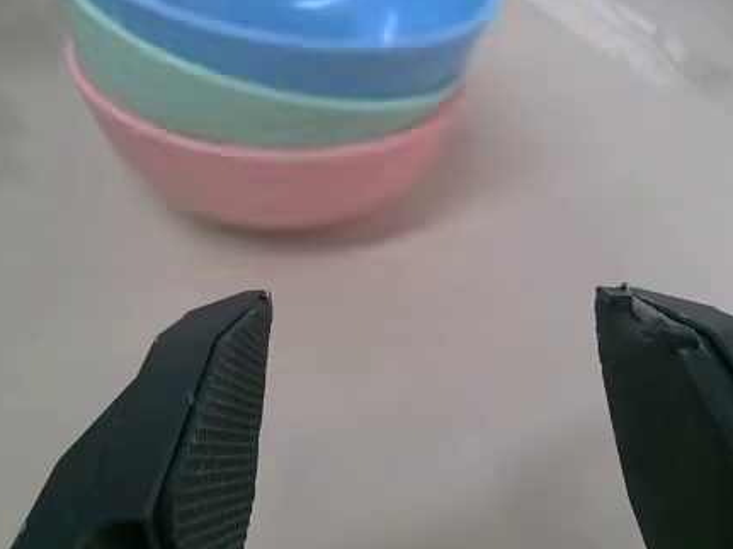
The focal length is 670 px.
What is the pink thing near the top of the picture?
It is a bowl at the bottom of a stack.
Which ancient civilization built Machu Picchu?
The Inca built Machu Picchu.
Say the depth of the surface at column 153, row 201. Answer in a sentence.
The image puts the surface at column 153, row 201 at a depth of 9.5 in.
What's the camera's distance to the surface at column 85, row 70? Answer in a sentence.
Along the camera's viewing axis, the surface at column 85, row 70 is 7.7 in out.
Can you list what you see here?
Blue, green and pink bowls, gripper fingers, a pale surface
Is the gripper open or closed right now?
The gripper is open.
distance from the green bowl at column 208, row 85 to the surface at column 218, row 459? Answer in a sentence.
The surface at column 218, row 459 lies at a distance from the green bowl at column 208, row 85 of about 4.8 in.
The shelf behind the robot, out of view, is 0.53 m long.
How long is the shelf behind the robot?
0.53 m
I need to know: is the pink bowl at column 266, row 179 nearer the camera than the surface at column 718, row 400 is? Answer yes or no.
no
